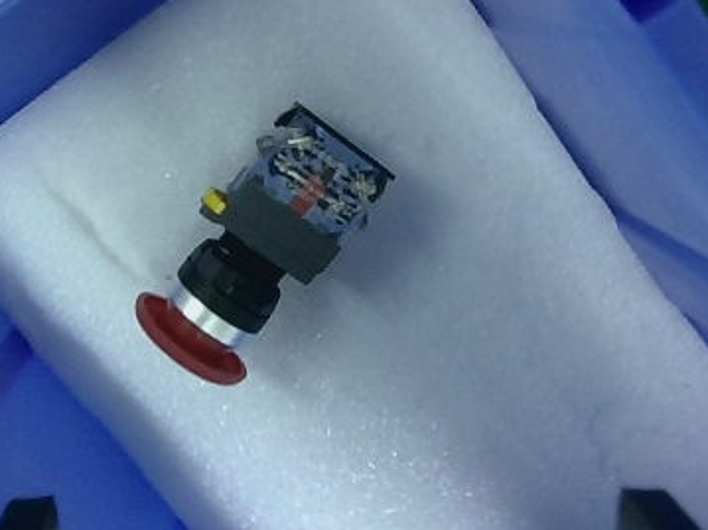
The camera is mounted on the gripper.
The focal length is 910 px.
The actual distance between the surface at (515, 209) and the surface at (267, 249) is close to 3.2 in.
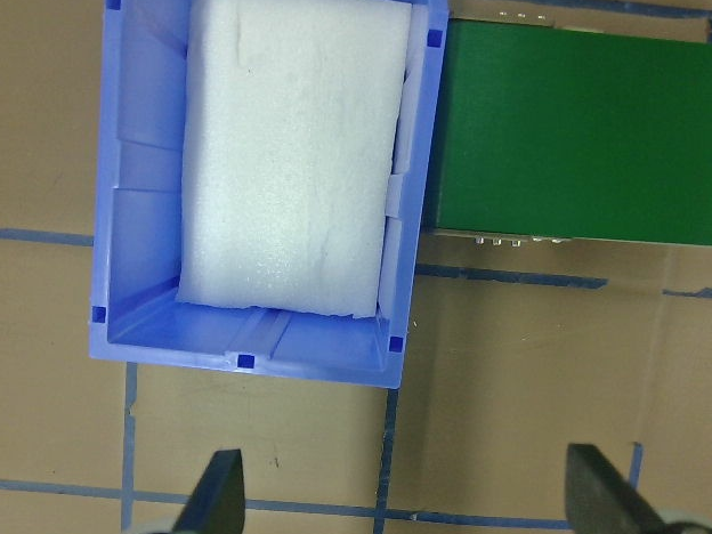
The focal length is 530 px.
The actual distance between the surface at (676, 277) and the surface at (693, 205) is close to 4.2 in.
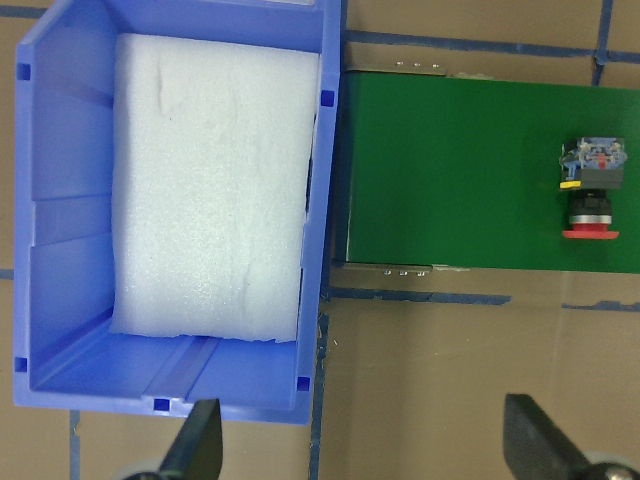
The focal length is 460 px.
The actual distance between the surface at (201, 157) and the surface at (345, 223) is close to 5.5 in.
